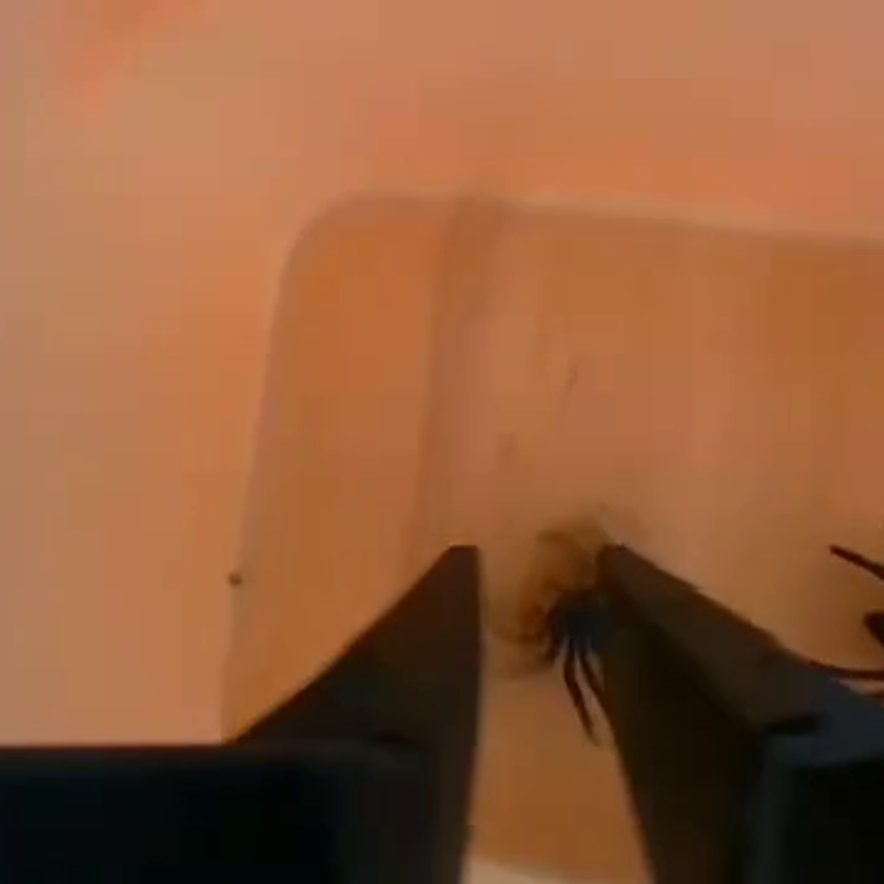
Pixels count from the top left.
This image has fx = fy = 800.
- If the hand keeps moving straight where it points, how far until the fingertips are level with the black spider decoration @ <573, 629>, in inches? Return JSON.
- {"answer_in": 0.6}
